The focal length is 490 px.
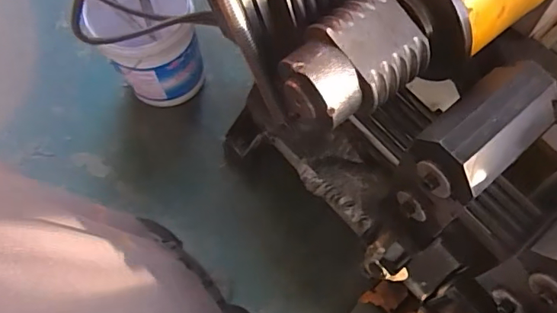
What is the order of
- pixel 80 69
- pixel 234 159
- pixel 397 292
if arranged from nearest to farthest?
pixel 397 292 → pixel 234 159 → pixel 80 69

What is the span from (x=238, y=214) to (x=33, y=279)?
1.36 metres

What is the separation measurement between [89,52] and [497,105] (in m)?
1.78

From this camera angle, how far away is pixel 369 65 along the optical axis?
37.5cm

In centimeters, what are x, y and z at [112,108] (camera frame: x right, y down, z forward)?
(-57.2, -16.8, 177.7)

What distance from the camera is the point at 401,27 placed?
38.3 cm

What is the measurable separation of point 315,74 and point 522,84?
0.16 m

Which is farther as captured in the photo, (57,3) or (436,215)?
(57,3)

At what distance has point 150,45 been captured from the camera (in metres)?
1.43

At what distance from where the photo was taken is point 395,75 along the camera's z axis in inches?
15.20

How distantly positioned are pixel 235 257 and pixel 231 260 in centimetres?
1.7

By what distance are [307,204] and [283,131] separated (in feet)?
0.89

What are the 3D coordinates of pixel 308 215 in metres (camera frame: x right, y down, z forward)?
(0.097, 0.189, 1.572)

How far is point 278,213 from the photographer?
1603 millimetres

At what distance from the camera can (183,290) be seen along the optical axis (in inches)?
16.83

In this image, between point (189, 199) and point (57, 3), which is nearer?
point (189, 199)

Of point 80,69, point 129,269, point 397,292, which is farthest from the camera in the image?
point 80,69

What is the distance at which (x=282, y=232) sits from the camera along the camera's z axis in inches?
62.68

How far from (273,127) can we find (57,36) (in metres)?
0.94

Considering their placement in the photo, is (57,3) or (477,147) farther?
(57,3)

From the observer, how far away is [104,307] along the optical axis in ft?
1.05

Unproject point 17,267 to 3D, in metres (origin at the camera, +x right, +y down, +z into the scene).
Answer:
(-0.139, 0.060, 0.281)

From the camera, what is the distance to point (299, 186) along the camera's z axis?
1585mm
